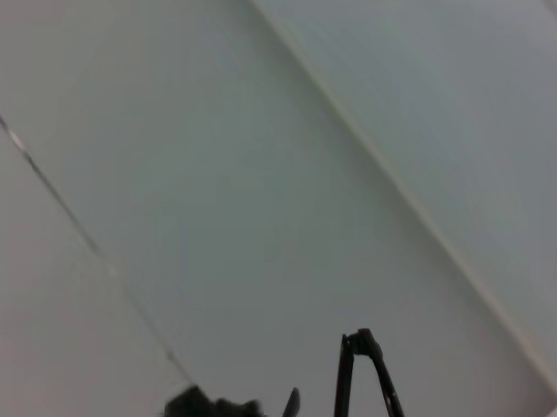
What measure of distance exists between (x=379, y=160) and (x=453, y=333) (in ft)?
0.799

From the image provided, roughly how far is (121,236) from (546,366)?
0.576 meters

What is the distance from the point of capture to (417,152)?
0.768 metres

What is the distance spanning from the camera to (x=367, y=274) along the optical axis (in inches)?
31.72

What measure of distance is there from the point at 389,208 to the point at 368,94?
0.504 feet

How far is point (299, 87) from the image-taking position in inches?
32.03

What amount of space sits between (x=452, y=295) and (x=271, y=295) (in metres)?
0.241

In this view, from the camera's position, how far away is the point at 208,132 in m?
0.784

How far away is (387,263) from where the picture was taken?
0.813 metres

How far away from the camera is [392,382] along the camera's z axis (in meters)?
0.793

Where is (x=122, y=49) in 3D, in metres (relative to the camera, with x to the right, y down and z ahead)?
(-0.193, -0.197, 0.774)

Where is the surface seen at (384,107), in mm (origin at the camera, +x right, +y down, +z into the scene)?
(128, -123, 759)

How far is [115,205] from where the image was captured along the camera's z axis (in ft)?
2.463

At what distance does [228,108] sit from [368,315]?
317 millimetres

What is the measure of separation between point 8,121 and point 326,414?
518 millimetres

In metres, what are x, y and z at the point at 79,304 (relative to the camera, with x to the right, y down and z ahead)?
(-0.231, 0.112, 0.729)

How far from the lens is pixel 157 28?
78.6cm

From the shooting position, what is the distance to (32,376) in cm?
70.9
